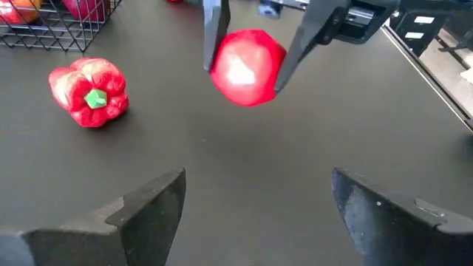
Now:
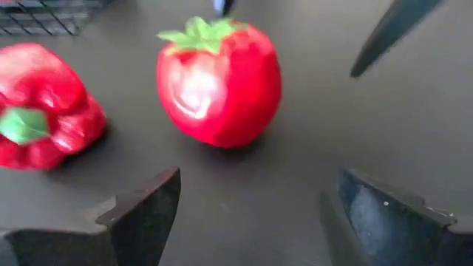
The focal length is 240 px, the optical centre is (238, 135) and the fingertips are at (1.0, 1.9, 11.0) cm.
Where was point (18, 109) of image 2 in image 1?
[96, 90]
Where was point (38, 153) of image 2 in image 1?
[97, 116]
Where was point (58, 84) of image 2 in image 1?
[116, 77]
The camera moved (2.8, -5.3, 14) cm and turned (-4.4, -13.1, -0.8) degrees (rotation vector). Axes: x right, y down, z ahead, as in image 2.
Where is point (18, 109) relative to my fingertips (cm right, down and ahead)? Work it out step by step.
Match in image 1: (96, 90)
Lens distortion: small
Corrected for the turn = (96, 90) rotated by (4.4, 13.1, 0.8) degrees = (161, 75)
Shift in x = 161 − 18 = 143 px
Pixels from centre = 161 − 238 = -77 px
Depth = (focal length × move right − pixels from centre × move ahead) / shift = (240 × 2.8 − (-77) × 14) / 143 = (672 − (-1078)) / 143 = 1750 / 143 = 12.2 cm
Right of the camera ≈ -11.4 cm
Down from the camera ≈ -1.3 cm
Offset = (right, down, depth) − fingertips = (-11.4, -1.3, 12.2) − (1.0, 1.9, 11.0) = (-12.4, -3.2, 1.2) cm
Between the fingers? no
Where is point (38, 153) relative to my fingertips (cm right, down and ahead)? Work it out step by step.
Match in image 1: (97, 116)
Lens distortion: small
Corrected for the turn = (97, 116) rotated by (4.4, 13.1, 0.8) degrees = (163, 99)
Shift in x = 163 − 38 = 125 px
Pixels from centre = 163 − 238 = -75 px
Depth = (focal length × move right − pixels from centre × move ahead) / shift = (240 × 2.8 − (-75) × 14) / 125 = (672 − (-1050)) / 125 = 1722 / 125 = 13.8 cm
Right of the camera = (x − centre x) × depth / focal length = (38 − 238) × 13.8 / 240 = -11.5 cm
Down from the camera = (y − centre y) × depth / focal length = (153 − 135) × 13.8 / 240 = 1.0 cm
Offset = (right, down, depth) − fingertips = (-11.5, 1.0, 13.8) − (1.0, 1.9, 11.0) = (-12.5, -0.9, 2.8) cm
Between the fingers? no
